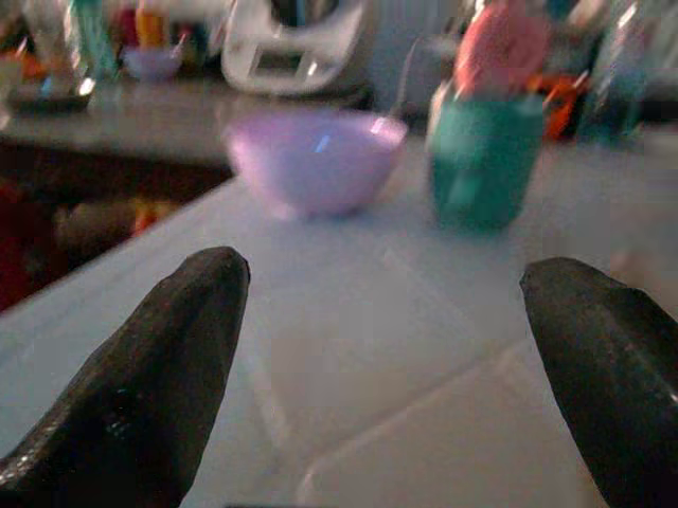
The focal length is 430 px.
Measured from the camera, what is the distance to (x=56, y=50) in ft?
3.002

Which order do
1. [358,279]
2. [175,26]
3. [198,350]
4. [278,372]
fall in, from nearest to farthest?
[198,350] < [278,372] < [358,279] < [175,26]

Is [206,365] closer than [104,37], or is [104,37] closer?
[206,365]

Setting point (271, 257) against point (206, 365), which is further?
point (271, 257)

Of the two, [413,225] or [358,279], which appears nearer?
[358,279]

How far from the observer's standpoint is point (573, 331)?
0.078 meters

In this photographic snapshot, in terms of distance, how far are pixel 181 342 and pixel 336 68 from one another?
0.854m

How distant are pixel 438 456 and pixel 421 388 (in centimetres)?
3.3

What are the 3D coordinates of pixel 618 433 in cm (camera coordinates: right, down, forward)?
(4.4, 2.9, 6.7)

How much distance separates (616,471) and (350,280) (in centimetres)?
19.5

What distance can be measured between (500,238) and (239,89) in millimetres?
821

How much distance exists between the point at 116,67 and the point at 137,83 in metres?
0.083

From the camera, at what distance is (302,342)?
0.205m

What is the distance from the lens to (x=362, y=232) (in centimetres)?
32.2

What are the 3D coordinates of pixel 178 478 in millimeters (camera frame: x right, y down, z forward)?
(-25, 37, 68)

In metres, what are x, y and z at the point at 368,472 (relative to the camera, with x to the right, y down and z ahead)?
(0.010, 0.076, 0.145)

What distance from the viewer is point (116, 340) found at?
0.211ft

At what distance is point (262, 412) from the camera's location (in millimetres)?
166

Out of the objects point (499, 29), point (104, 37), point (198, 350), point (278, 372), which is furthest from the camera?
point (104, 37)

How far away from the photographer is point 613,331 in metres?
0.068

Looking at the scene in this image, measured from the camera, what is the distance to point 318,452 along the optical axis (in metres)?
0.151

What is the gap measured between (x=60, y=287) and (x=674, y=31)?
0.798 m

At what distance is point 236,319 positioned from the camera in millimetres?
95
